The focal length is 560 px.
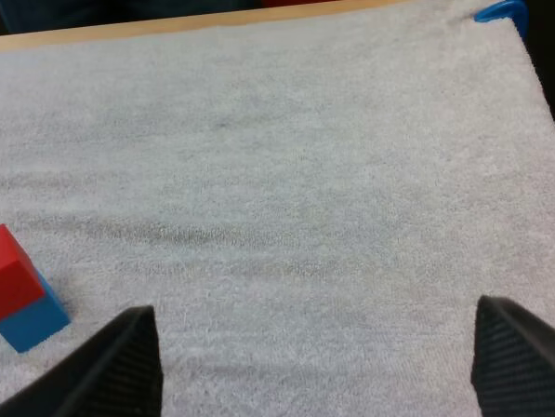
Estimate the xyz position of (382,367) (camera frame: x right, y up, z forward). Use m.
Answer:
(0.064, -0.096, 0.343)

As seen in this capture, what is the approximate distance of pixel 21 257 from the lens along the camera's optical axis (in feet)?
1.200

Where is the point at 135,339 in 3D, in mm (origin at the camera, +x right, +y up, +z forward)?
(-25, -23, 101)

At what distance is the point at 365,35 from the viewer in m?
0.614

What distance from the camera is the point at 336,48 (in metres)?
0.605

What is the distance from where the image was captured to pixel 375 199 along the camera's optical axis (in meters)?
0.443

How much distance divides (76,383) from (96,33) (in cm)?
70.0

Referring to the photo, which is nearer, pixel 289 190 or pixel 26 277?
pixel 26 277

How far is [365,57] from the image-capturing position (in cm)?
58.7

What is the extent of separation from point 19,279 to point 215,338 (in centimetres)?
12.9

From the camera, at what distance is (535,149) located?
1.497ft

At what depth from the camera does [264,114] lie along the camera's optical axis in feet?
1.782

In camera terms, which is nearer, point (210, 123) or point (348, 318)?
point (348, 318)

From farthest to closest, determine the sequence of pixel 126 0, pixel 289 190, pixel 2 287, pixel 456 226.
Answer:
pixel 126 0
pixel 289 190
pixel 456 226
pixel 2 287

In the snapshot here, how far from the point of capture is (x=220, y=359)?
36.3cm

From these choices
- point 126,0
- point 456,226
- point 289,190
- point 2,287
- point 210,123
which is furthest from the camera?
point 126,0

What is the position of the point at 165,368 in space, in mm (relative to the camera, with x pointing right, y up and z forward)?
(-72, -103, 365)

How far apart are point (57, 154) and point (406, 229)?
339 mm

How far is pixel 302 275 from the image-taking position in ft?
1.317

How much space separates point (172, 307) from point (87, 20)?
0.573 meters

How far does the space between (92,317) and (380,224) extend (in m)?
0.219

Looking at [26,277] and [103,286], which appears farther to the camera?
[103,286]

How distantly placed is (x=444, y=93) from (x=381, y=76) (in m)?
0.066
